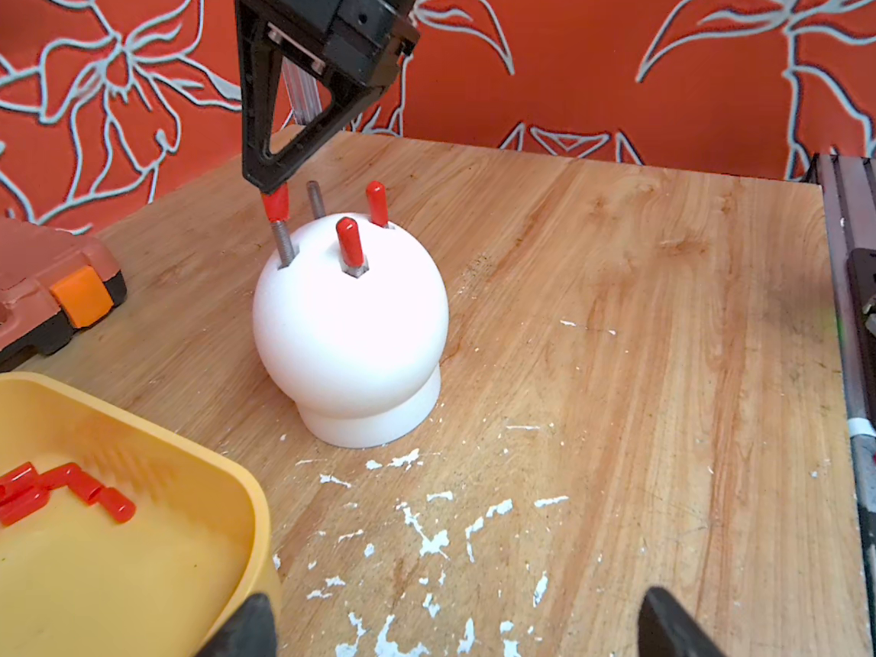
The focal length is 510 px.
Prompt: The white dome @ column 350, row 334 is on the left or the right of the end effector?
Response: left

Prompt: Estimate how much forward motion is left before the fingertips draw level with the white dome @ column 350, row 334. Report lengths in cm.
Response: 17.2 cm

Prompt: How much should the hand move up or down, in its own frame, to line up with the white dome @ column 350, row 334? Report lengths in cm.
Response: down by 3.6 cm

